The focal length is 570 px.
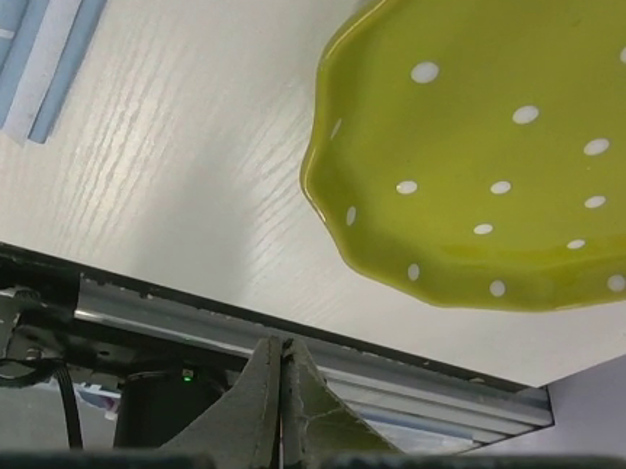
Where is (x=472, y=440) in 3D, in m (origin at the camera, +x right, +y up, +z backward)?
(0.145, -0.187, -0.506)

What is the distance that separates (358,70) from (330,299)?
156 millimetres

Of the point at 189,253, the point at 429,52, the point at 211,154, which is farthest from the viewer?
the point at 189,253

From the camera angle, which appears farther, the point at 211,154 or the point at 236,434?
the point at 211,154

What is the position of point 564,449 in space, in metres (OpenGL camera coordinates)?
(0.205, -0.175, -0.455)

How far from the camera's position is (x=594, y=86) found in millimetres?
174

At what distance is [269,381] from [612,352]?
1.034 feet

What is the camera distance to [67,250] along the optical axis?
25.6cm

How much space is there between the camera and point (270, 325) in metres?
0.324

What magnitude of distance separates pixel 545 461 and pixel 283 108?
168mm

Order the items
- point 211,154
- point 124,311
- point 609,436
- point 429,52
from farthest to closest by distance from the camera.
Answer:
point 609,436
point 124,311
point 211,154
point 429,52

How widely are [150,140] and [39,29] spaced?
50 millimetres

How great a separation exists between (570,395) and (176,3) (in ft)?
1.446

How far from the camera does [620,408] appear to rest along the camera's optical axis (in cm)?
42.6

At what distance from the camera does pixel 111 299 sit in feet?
1.020

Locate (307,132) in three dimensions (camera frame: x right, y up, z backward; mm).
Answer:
(-2, 35, -200)

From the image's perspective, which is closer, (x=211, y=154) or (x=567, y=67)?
(x=567, y=67)

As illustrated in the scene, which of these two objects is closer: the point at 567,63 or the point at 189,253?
the point at 567,63

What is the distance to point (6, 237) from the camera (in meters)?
0.247

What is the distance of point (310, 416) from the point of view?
90 millimetres

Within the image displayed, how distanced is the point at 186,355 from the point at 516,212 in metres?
0.207

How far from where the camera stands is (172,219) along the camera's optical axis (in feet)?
0.782

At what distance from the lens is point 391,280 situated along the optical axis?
0.234 metres
